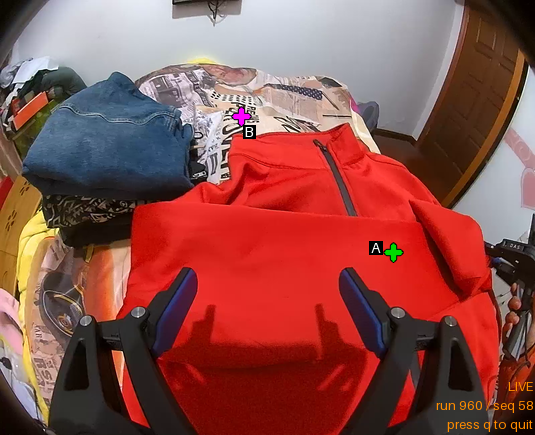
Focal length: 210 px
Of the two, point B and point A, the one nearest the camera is point A.
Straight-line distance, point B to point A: 356 mm.
